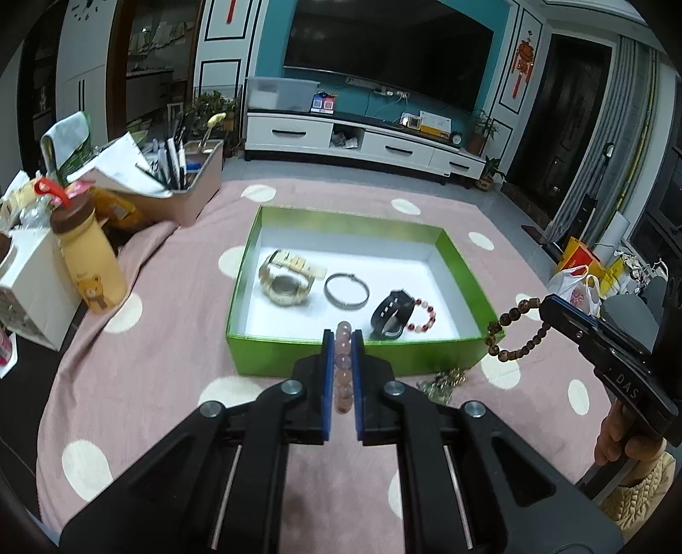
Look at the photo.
what's the real distance point [324, 71] to the pink dotted cloth @ [141, 384]
Round it. 210cm
camera to the pen tray @ [192, 188] distance pls
Round it. 35cm
Compare the depth of the gold watch @ [284, 285] and the pink dotted cloth @ [141, 384]. Which is farther? the gold watch
i need the depth for point [478, 223]
Round it. 61cm
What's the depth of point [324, 71] in this frame? Round it. 155cm
